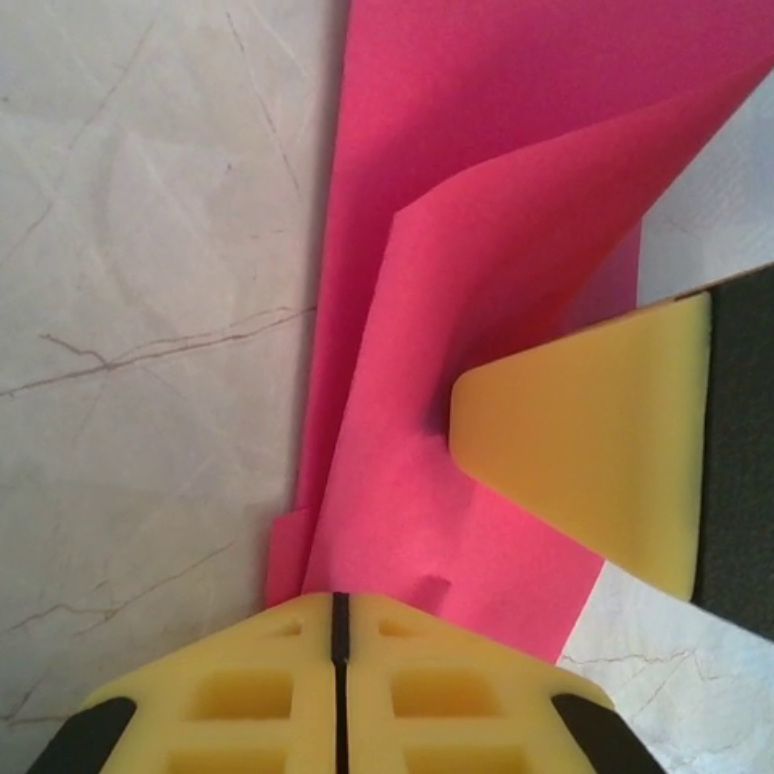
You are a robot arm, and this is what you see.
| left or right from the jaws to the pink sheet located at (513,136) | right |
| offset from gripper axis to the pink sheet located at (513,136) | right by 3.0 cm, then up by 6.4 cm |
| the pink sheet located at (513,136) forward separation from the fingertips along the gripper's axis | 4.9 cm |
